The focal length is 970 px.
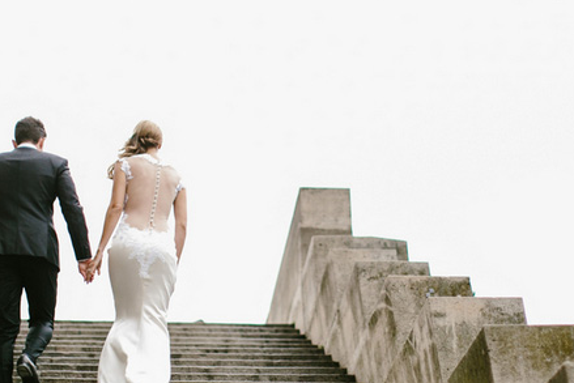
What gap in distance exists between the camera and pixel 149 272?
569 cm

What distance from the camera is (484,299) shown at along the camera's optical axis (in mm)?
5699

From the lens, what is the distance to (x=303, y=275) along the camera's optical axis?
37.0ft

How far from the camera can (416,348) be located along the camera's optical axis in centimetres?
585

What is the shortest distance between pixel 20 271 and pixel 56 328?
398cm

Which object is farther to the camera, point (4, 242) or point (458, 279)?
point (458, 279)

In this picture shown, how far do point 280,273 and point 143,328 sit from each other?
28.0ft

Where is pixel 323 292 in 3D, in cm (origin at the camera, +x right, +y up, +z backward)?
(36, -100, -966)

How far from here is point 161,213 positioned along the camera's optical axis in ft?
19.4

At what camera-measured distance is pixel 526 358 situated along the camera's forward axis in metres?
4.59

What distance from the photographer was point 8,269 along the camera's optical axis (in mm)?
5572

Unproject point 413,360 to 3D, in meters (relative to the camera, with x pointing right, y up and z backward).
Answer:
(0.77, -1.02, -5.91)

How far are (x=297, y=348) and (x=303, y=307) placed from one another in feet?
5.73

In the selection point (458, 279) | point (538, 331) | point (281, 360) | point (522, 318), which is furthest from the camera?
point (281, 360)

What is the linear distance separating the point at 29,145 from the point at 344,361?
11.2ft

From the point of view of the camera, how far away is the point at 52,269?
5.70 metres

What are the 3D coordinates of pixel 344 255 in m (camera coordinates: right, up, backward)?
(0.56, -0.63, -9.53)

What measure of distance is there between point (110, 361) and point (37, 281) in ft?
2.05

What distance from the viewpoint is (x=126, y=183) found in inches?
234

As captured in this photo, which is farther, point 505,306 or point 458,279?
point 458,279

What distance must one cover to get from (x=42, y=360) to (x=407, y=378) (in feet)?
10.6

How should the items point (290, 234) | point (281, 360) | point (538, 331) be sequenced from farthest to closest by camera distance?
point (290, 234) > point (281, 360) > point (538, 331)
